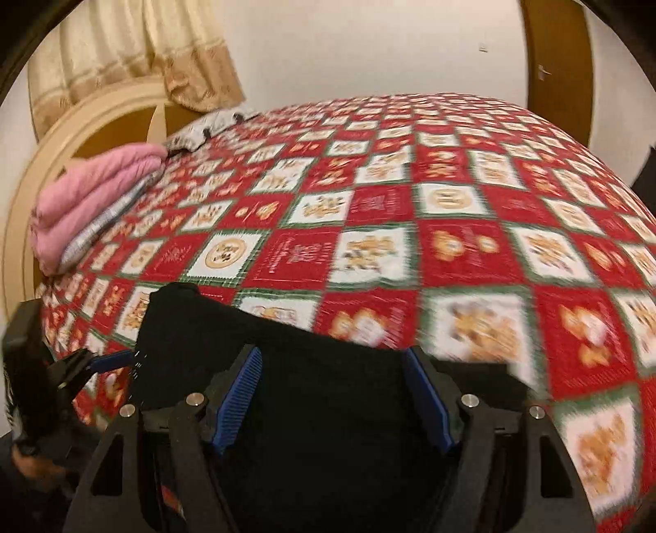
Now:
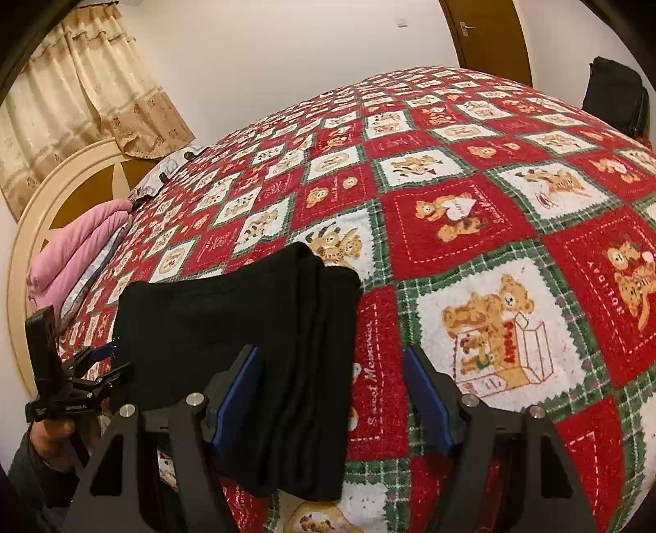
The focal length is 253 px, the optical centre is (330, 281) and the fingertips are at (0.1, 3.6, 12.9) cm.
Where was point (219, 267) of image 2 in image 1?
[310, 296]
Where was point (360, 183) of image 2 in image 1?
[502, 253]
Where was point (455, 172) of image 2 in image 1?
[587, 279]
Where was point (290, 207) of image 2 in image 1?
[413, 246]
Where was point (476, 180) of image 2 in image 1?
[604, 299]
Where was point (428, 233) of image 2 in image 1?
[574, 353]
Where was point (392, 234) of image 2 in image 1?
[547, 343]
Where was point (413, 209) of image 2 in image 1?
[562, 317]
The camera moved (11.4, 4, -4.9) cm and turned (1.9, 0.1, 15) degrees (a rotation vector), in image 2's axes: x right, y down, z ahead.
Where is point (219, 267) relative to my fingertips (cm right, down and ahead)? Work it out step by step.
Same point in image 1: (310, 296)
Lens distortion: too large to triangulate
Depth ≈ 27.0 cm
Right of the camera ≈ -12.8 cm
Down from the camera ≈ -1.6 cm
Offset = (right, down, depth) - fingertips = (-12.8, -1.6, 27.0) - (0.1, 3.6, 12.9) = (-12.9, -5.2, 14.1) cm
Is that point where the fingertips would close? no
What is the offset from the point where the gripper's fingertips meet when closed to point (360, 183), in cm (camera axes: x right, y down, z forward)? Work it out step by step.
Same point in image 1: (502, 253)
Lens distortion: too large to triangulate
Depth ≈ 24.3 cm
Right of the camera ≈ 3.0 cm
Down from the camera ≈ -10.0 cm
Offset = (right, down, depth) - fingertips = (3.0, -10.0, 24.3) - (0.1, 3.6, 12.9) = (2.9, -13.6, 11.4) cm
Is that point where the fingertips would close? no
